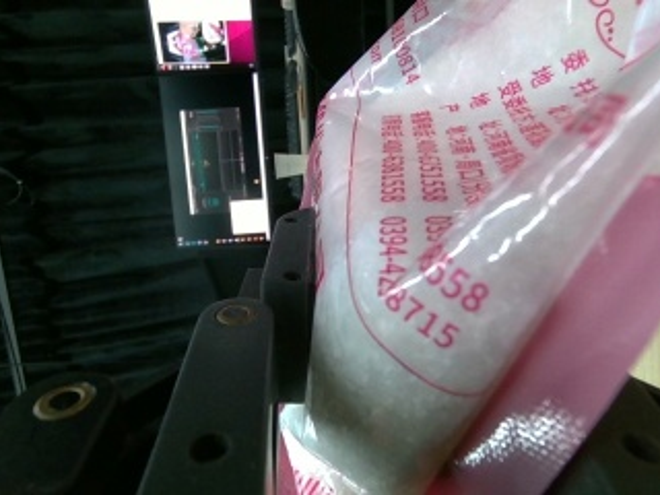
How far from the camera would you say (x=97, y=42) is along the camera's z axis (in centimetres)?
215.2

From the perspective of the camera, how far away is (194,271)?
7.661ft

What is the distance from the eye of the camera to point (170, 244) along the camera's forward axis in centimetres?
231.7

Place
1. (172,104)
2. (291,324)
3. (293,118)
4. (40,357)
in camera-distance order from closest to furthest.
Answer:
(291,324), (293,118), (172,104), (40,357)

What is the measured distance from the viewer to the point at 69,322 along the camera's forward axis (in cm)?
238.2

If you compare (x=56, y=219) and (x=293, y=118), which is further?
(x=56, y=219)

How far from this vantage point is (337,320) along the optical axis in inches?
3.04

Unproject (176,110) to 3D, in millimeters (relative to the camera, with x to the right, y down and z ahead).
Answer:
(-677, -605, 1966)

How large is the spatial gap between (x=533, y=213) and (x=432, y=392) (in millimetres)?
30

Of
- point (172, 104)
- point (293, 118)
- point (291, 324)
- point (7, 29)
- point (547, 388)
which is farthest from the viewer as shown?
point (7, 29)

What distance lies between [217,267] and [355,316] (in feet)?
7.43

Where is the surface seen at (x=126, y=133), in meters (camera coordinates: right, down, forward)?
(-1.012, -0.571, 2.223)

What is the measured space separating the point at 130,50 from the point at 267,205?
1.03 m

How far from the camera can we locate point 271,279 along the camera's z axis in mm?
92

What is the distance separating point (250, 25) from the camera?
1.91 metres

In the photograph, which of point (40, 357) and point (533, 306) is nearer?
point (533, 306)

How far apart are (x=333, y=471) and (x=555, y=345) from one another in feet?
0.16

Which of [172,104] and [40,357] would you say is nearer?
[172,104]

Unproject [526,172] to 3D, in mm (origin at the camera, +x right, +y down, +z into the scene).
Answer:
(28, -11, 63)

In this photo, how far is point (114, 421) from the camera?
6.1cm

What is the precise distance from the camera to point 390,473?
75 millimetres

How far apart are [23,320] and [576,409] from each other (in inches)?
113.25

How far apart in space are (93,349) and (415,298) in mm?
2724
